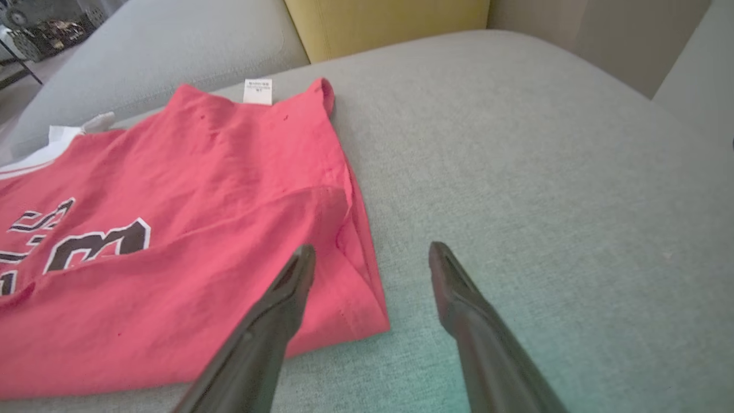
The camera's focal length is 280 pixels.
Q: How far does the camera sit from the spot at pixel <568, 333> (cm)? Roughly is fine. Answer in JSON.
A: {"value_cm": 13}
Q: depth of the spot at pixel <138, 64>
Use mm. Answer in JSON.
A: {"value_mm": 477}
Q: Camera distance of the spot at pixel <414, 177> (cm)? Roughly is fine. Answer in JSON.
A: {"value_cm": 19}
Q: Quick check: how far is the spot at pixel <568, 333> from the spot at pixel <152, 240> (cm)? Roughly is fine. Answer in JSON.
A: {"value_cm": 24}
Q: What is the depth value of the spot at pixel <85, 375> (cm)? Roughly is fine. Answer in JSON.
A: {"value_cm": 13}
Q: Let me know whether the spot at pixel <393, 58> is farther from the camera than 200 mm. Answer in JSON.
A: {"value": true}
